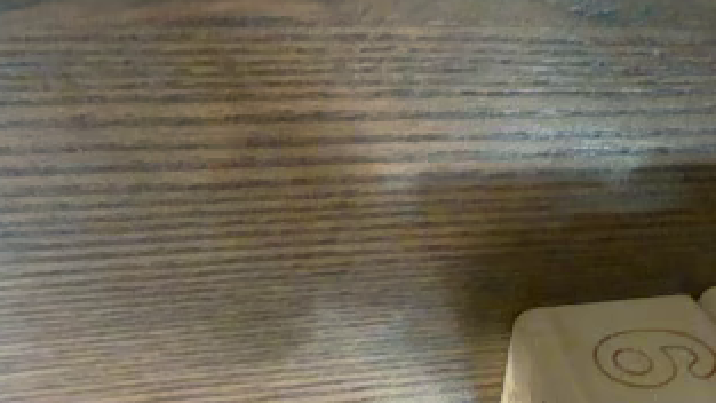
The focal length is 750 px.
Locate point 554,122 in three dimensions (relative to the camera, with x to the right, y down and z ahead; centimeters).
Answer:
(2.5, -1.0, 9.4)

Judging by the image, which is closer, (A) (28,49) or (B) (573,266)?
(A) (28,49)

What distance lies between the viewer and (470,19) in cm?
8.5

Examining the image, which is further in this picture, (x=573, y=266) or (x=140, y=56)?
(x=573, y=266)

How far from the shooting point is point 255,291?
10.0cm

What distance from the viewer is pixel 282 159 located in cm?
9.1

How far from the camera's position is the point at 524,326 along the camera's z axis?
4.16 inches

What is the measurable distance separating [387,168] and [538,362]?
34 mm

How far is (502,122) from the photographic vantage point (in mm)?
93

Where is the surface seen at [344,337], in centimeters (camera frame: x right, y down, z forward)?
(-0.2, 1.9, 10.6)

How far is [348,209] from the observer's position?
0.315 feet

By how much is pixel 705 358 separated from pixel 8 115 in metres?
0.09

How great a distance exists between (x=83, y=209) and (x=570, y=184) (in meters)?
0.06

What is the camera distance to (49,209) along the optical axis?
0.295 ft

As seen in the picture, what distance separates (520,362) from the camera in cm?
10.5

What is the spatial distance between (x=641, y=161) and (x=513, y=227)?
20 millimetres

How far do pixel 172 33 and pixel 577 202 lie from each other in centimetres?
5.6

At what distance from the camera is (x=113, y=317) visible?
0.10 metres

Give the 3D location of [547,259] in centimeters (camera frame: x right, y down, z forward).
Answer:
(2.7, 0.8, 10.5)

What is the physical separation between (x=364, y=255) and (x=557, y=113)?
31mm
